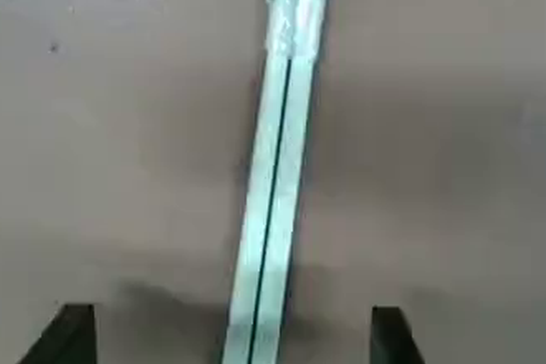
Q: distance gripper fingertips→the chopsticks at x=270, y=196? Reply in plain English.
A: The gap from the gripper tips to the chopsticks at x=270, y=196 is around 1.4 in.
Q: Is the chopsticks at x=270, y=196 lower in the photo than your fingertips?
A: No.
